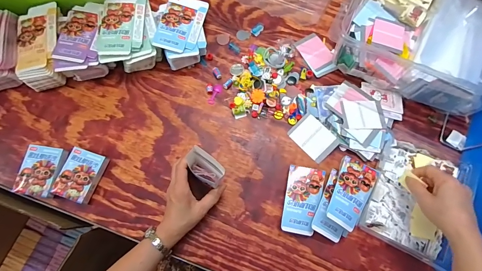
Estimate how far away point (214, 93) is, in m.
0.59
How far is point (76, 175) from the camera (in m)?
0.52
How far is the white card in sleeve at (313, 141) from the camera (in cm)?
57.0
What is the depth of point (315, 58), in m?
0.62
